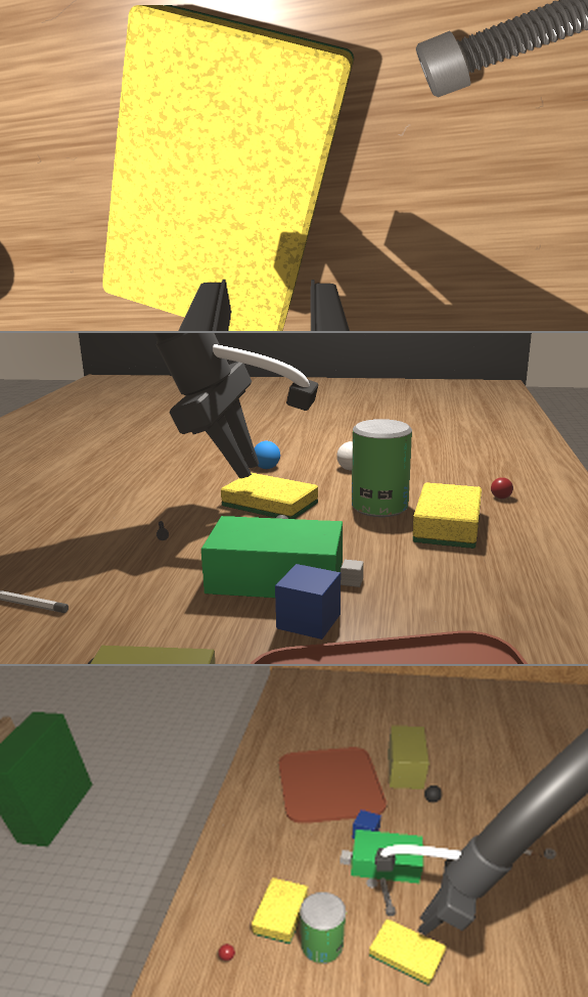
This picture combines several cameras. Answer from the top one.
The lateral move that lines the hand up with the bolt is 3 inches to the right.
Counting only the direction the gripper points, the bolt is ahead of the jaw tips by 2 inches.
